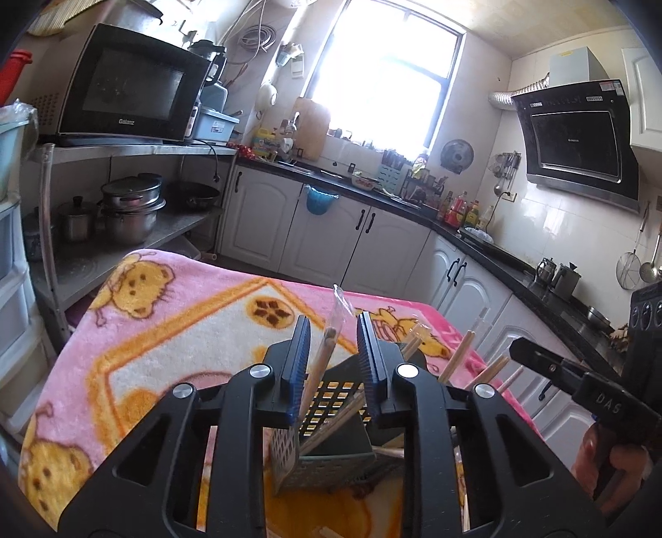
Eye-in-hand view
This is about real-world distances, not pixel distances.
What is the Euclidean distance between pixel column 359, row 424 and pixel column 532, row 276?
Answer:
135.8 cm
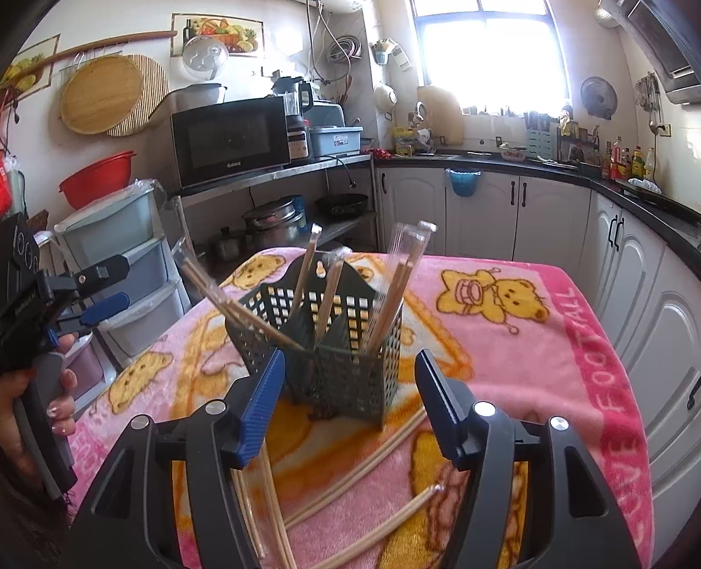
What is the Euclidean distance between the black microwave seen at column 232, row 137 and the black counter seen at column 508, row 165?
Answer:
124.6 cm
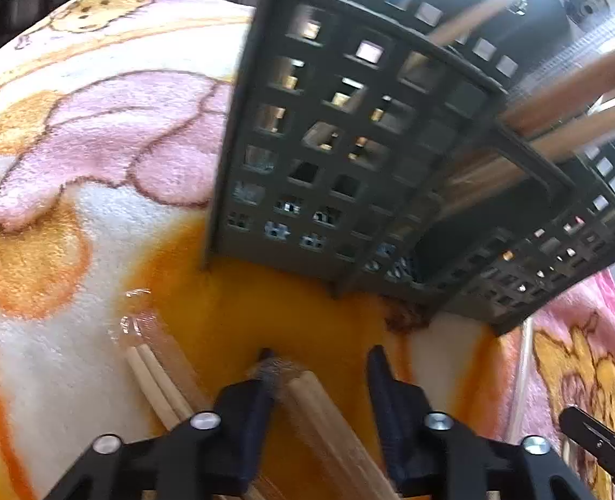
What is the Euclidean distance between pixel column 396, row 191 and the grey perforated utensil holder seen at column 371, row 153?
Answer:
1.7 cm
